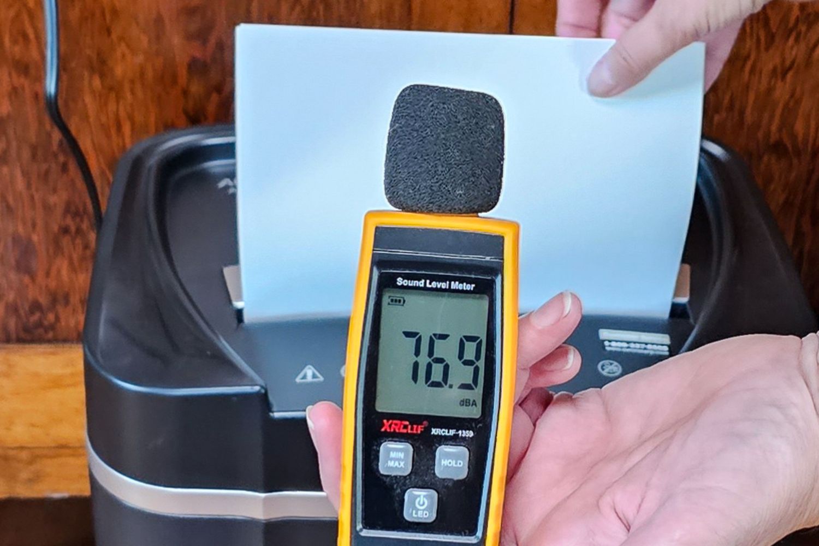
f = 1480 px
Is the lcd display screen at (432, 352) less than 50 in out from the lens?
yes
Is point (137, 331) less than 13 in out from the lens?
no
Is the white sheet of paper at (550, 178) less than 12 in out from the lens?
no
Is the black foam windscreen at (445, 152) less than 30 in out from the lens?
yes
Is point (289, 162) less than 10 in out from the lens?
no
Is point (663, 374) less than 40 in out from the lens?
yes
